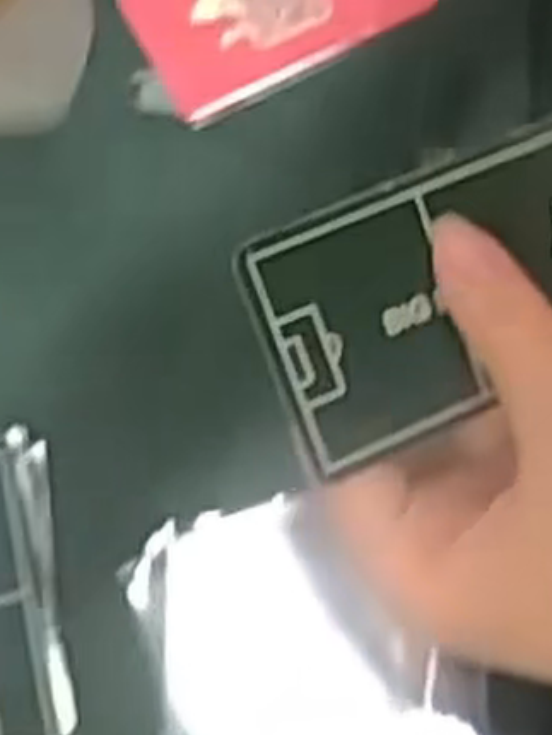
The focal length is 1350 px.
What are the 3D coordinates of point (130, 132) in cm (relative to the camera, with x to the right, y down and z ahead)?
(-4.3, -6.9, 40.0)

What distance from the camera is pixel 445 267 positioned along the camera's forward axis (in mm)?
282

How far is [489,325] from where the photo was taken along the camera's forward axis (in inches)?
11.01

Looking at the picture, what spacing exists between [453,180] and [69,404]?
5.28 inches

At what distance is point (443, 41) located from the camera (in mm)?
408

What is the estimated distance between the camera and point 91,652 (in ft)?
1.12

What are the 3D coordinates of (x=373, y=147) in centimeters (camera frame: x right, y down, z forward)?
(2.9, -6.5, 39.9)

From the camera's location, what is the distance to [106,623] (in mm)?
343

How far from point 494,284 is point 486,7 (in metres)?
0.16

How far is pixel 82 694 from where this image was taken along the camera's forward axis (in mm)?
336

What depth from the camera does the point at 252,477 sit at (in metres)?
0.35

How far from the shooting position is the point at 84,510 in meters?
0.35

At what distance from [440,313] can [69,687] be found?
13.6cm

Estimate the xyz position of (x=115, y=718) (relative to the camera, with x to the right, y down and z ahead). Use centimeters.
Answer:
(-4.0, 8.7, 33.3)

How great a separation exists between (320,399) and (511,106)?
6.63 inches

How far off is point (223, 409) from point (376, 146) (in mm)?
97

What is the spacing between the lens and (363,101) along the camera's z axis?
40.4 centimetres
